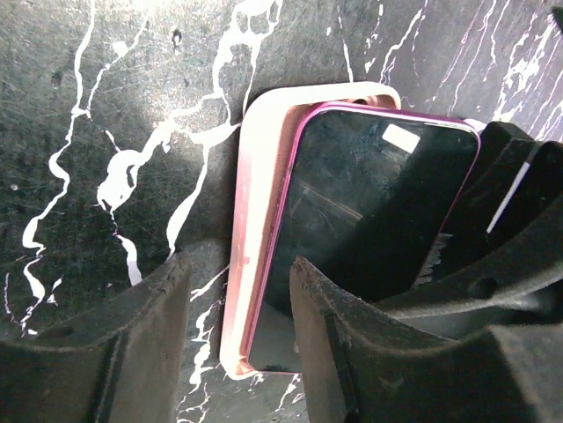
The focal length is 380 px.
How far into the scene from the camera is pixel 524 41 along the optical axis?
235 millimetres

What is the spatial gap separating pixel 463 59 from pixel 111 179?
182 mm

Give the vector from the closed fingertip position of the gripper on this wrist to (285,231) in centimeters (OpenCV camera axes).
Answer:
(1.8, -1.1, 1.3)

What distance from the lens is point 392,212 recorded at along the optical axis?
169 mm

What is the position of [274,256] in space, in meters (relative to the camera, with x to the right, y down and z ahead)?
(-0.004, 0.020, 0.166)

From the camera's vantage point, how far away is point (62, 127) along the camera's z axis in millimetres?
95

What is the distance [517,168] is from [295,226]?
9.1 centimetres

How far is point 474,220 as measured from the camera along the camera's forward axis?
172 millimetres

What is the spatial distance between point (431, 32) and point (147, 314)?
0.549 feet

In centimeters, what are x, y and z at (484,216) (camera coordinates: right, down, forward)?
(8.6, 0.2, 16.9)

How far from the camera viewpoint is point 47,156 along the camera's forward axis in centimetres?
9.6

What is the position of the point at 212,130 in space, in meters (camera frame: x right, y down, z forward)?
(-0.023, -0.027, 0.126)

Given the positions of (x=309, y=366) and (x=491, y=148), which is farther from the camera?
(x=491, y=148)

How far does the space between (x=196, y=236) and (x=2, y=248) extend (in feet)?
0.212

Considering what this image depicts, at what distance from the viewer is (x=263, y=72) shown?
127 millimetres

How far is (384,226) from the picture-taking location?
0.171 meters

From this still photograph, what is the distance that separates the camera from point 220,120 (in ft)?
0.412

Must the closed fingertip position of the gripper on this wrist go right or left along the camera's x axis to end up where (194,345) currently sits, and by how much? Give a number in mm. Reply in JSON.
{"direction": "left", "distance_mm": 25}

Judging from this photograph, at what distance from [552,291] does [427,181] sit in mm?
58

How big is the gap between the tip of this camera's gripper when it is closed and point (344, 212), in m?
0.049

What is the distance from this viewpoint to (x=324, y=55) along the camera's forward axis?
0.141 meters

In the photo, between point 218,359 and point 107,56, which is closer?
point 107,56

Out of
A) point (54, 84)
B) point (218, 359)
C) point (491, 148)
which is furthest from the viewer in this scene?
point (218, 359)

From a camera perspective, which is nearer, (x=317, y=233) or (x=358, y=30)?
(x=358, y=30)

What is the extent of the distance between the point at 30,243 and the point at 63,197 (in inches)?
0.67

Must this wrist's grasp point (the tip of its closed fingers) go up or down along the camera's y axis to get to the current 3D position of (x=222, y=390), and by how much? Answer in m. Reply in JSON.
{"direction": "down", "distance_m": 0.085}

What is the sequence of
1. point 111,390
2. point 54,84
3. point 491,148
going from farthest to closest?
point 491,148
point 54,84
point 111,390
